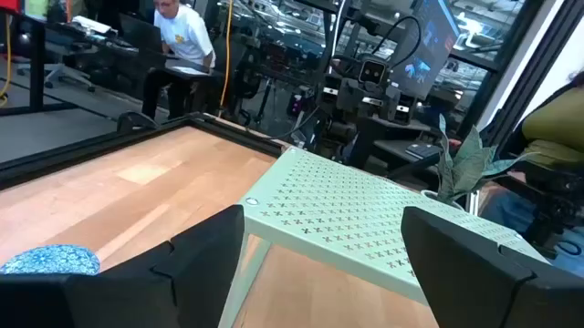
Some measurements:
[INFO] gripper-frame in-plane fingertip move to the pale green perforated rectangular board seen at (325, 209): Right by 1.6 cm, down by 6.6 cm.
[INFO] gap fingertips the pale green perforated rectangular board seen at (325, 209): 14.7 cm.
